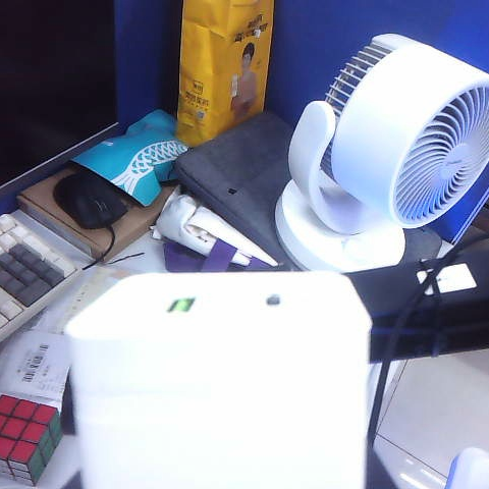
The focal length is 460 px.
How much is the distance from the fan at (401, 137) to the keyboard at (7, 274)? 49.6 cm.
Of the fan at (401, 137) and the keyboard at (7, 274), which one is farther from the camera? The keyboard.
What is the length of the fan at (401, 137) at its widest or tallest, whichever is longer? 32.2 cm.
